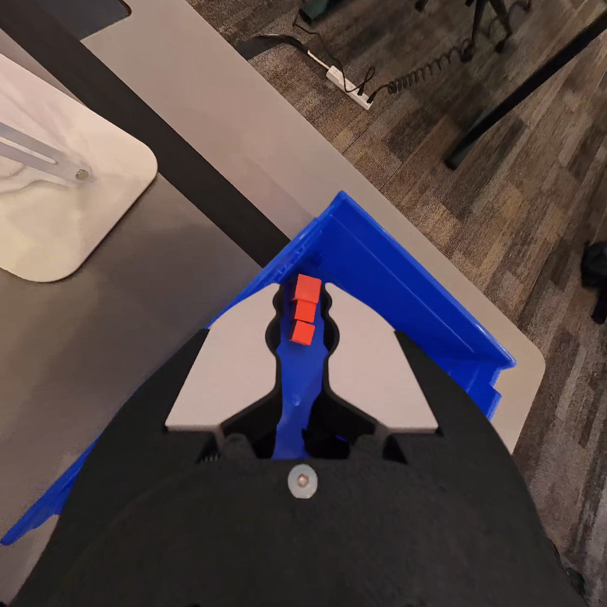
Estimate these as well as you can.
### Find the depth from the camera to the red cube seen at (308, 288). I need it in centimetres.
26.1 centimetres.

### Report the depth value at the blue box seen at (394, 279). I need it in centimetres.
23.6 centimetres.

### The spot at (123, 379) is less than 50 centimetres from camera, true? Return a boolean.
True

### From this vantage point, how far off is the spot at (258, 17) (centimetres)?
121.0 centimetres.

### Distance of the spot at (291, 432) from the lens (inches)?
10.2 inches.

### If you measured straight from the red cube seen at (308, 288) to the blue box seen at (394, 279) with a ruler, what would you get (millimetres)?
83 millimetres.

